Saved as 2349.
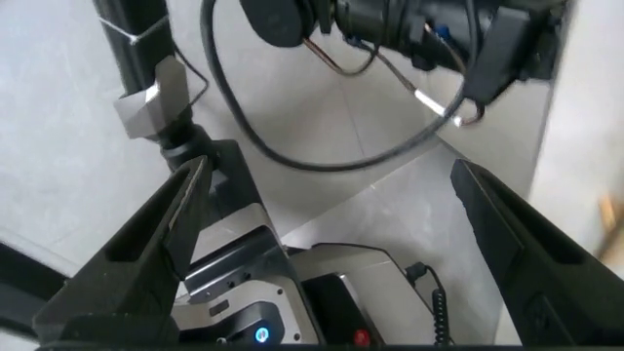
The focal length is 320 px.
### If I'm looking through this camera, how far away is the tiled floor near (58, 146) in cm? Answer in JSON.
{"result_cm": 60.0}

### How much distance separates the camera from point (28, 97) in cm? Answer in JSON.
{"result_cm": 53.7}

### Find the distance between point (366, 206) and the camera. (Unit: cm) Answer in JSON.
{"result_cm": 97.5}

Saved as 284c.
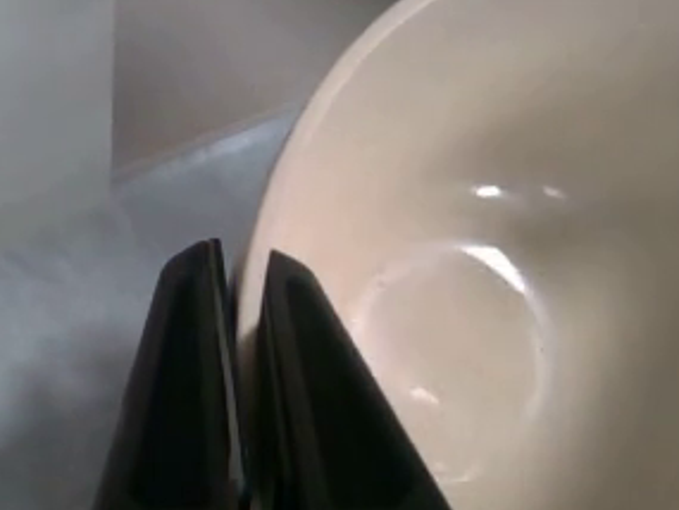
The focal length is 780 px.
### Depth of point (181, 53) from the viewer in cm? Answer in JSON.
{"result_cm": 64.3}

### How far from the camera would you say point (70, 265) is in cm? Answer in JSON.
{"result_cm": 70.8}

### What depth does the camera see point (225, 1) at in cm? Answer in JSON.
{"result_cm": 66.1}

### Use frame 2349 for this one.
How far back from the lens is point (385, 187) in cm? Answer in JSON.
{"result_cm": 99.2}

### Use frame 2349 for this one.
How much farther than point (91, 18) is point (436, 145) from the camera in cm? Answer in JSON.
{"result_cm": 50.9}

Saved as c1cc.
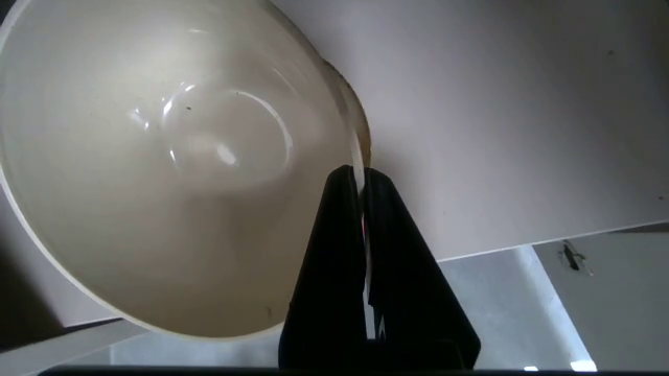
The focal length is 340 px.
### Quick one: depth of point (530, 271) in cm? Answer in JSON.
{"result_cm": 52.3}

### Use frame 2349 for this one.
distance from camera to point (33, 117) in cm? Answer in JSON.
{"result_cm": 55.7}

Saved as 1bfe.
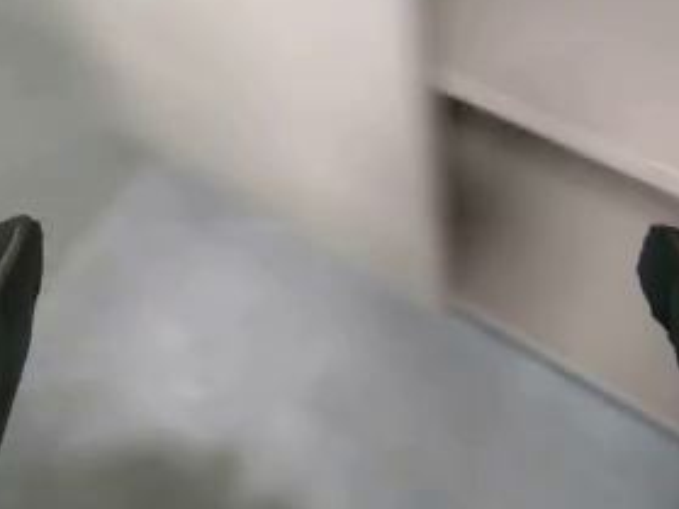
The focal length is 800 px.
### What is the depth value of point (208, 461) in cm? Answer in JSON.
{"result_cm": 79.7}

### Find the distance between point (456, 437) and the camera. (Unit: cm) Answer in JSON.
{"result_cm": 76.9}

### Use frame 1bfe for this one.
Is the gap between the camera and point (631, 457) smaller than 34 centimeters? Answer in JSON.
{"result": false}

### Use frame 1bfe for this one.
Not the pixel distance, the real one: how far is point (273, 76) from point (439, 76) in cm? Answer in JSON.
{"result_cm": 13.7}

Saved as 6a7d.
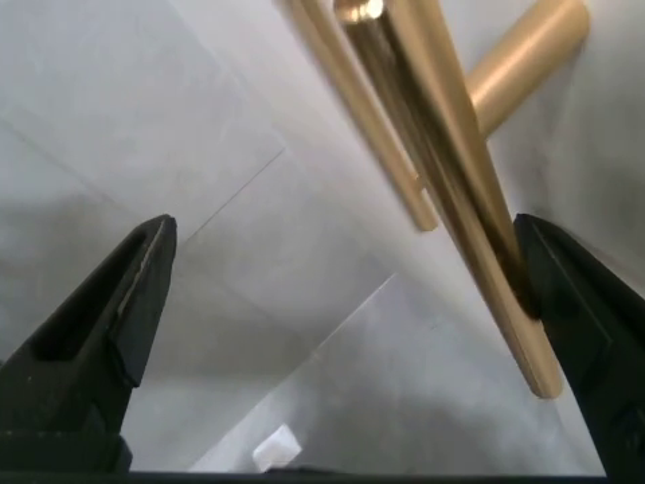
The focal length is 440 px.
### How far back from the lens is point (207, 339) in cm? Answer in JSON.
{"result_cm": 73.1}

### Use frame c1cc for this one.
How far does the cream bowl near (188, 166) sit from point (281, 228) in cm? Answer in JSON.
{"result_cm": 6.3}

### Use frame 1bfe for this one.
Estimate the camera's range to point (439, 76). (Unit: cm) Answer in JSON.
{"result_cm": 45.0}

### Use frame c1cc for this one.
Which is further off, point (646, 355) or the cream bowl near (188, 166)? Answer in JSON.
{"result": "point (646, 355)"}

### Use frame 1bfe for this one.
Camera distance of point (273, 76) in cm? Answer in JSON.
{"result_cm": 54.1}

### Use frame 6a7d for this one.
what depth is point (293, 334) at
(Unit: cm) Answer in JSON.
{"result_cm": 82.4}

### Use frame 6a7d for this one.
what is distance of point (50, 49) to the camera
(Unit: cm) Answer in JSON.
{"result_cm": 42.5}

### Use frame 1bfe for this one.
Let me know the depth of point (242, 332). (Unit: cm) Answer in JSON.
{"result_cm": 85.7}

